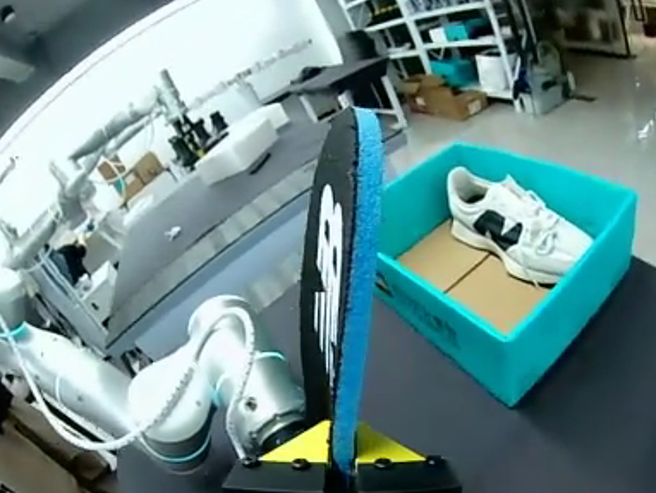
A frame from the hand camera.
I want to know how far pixel (459, 2) is from the camera. (in metres) Number only.
2.56
Camera distance of pixel (282, 464)? (in metres) Number only.
0.08
In this image, is pixel (191, 485) over 0.28 meters away from the camera? Yes or no?
yes
Compute the depth of pixel (248, 97) in camera coordinates. (in metres) Number only.
3.55
Estimate depth: pixel (601, 469). (in metres) Number only.
0.24
